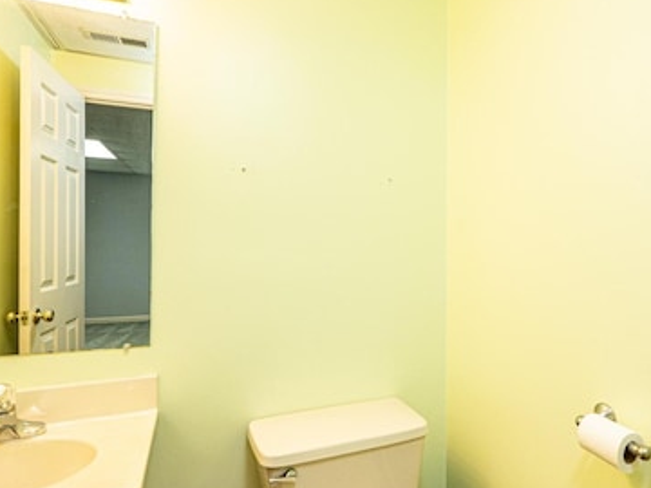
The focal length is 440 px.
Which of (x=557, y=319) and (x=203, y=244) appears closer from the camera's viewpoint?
(x=557, y=319)

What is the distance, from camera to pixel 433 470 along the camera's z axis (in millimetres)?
1640

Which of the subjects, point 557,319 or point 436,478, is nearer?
point 557,319

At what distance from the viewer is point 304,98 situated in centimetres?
151

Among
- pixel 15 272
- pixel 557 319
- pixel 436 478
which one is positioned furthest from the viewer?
pixel 436 478

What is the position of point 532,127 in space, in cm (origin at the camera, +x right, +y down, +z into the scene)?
(60, -34, 119)

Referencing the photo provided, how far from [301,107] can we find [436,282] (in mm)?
789

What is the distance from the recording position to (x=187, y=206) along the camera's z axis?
1433mm

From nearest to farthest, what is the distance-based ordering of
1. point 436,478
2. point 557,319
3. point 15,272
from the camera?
point 557,319 → point 15,272 → point 436,478

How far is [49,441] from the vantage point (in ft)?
4.15

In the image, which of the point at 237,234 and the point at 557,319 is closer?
the point at 557,319

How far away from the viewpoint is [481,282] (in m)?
1.44

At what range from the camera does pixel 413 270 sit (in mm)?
1609

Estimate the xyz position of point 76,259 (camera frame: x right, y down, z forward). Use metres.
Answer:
(-0.67, 0.04, 1.41)

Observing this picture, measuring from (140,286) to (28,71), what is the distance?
650 mm

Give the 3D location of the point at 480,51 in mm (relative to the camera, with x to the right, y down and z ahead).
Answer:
(537, -660, 1444)

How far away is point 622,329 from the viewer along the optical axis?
902 millimetres

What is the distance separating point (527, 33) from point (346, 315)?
1.06 m

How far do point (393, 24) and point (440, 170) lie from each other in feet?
1.81

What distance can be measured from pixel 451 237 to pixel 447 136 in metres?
0.39

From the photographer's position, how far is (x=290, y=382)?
1.50m

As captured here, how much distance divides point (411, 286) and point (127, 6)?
1.23 m

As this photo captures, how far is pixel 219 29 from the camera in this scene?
4.76 ft
